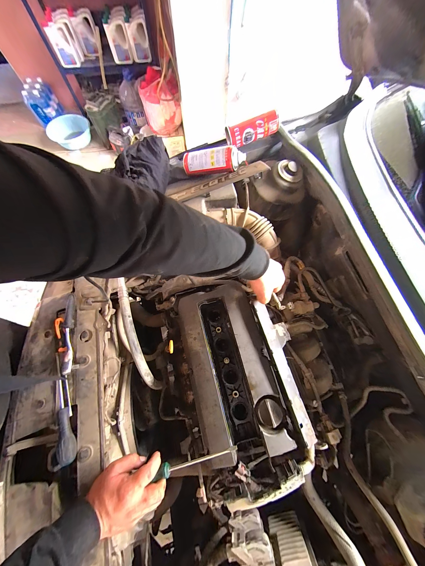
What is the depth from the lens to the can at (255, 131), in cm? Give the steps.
Edge pixels: (226, 139), (279, 119)
Actual size across the view ≈ 17.7 cm
Size in pixels = √((279 - 226)² + (139 - 119)²) = 57 px
Focal length ≈ 190 px
Distance from the camera = focal length × actual size / size in pixels = 190 × 17.7 / 57 = 59.0 cm
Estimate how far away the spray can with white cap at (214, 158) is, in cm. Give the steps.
Edge pixels: (182, 163), (246, 156)
Actual size across the view ≈ 19.4 cm
Size in pixels = √((246 - 182)² + (163 - 156)²) = 64 px
Distance from the camera = focal length × actual size / size in pixels = 190 × 19.4 / 64 = 57.6 cm
